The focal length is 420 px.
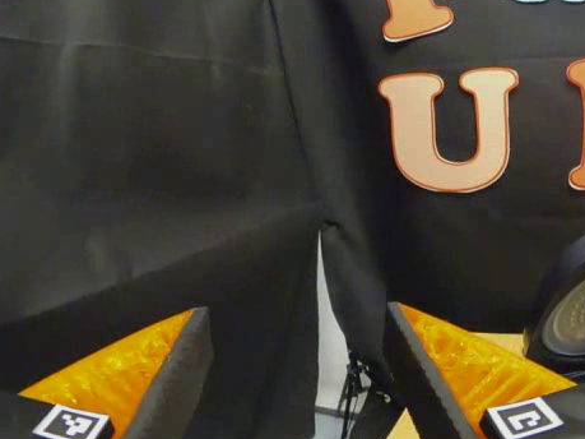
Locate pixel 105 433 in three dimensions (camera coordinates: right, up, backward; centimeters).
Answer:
(-4.0, -5.7, -7.3)

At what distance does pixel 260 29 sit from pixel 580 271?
959 mm

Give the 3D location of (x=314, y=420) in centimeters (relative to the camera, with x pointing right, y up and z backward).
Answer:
(8.4, -87.4, -137.4)

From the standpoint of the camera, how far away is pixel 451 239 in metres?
0.978

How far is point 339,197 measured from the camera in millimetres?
1110

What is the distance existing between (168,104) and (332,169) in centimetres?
54.9

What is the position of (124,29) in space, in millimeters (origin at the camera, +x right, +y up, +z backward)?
(-274, 334, -546)

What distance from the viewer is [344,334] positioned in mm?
1254

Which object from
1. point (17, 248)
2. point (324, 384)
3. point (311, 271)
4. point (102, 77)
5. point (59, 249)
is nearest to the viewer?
point (17, 248)

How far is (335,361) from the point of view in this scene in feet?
4.302

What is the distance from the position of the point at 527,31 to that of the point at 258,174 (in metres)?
0.718

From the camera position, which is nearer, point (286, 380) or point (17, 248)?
point (17, 248)

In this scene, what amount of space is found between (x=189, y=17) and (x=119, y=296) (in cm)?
60.8

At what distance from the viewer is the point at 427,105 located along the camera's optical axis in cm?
90.6

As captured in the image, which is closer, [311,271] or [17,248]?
[17,248]

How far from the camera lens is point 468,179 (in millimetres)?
899

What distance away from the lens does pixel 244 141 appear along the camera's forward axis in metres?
0.852

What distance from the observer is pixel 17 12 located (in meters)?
0.371

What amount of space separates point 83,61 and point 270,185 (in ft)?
1.779

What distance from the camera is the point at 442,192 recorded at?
950mm

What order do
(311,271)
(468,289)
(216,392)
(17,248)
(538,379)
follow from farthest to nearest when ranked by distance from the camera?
1. (311,271)
2. (468,289)
3. (216,392)
4. (17,248)
5. (538,379)

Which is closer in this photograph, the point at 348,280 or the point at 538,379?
the point at 538,379

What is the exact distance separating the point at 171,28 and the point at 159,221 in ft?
1.326
